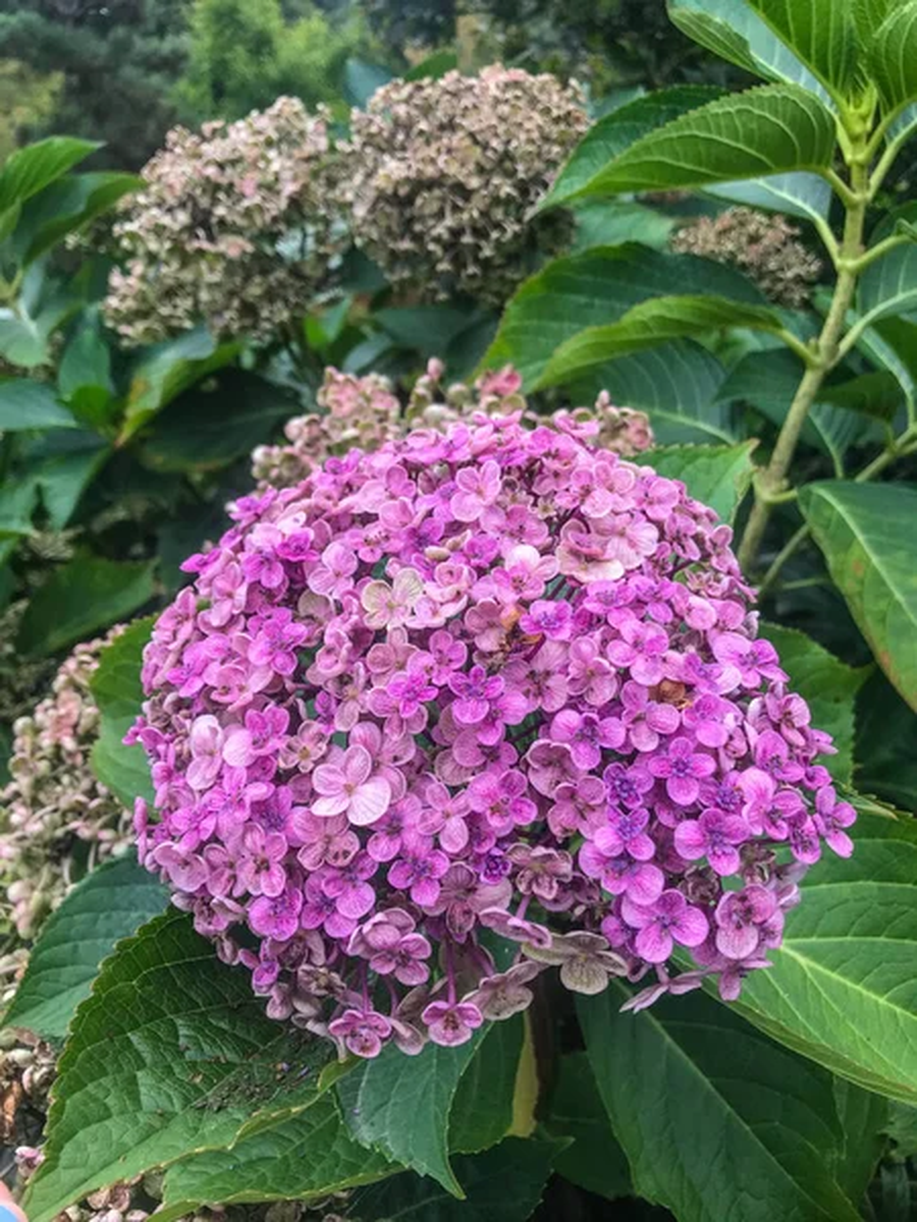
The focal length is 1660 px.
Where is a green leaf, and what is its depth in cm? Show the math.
Location: (714, 1113)
Edge pixels: (577, 1001), (854, 1220)
Apparent size = √((854 - 577)² + (1220 - 1001)²) = 353 px
True size ≈ 9.6 cm
Distance from the camera = focal length × true size / apparent size = 1660 × 9.6 / 353 = 45.1 cm
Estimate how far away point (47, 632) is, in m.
0.676
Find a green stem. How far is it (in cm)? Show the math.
Location: (812, 373)
Edge pixels: (746, 569), (865, 170)
Apparent size = √((865 - 746)² + (569 - 170)²) = 416 px
True size ≈ 13.5 cm
Distance from the camera = focal length × true size / apparent size = 1660 × 13.5 / 416 = 53.9 cm
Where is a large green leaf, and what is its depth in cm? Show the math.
Location: (726, 143)
Edge pixels: (577, 192), (832, 117)
Apparent size = √((832 - 577)² + (192 - 117)²) = 266 px
True size ≈ 7.6 cm
Distance from the camera = focal length × true size / apparent size = 1660 × 7.6 / 266 = 47.4 cm
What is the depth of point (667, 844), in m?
0.371
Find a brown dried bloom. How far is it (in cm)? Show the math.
Location: (424, 410)
Edge pixels: (253, 455), (640, 414)
Apparent size = √((640 - 253)² + (455 - 414)²) = 389 px
True size ≈ 12.8 cm
Distance from the camera = focal length × true size / apparent size = 1660 × 12.8 / 389 = 54.6 cm
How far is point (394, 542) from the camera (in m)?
0.404
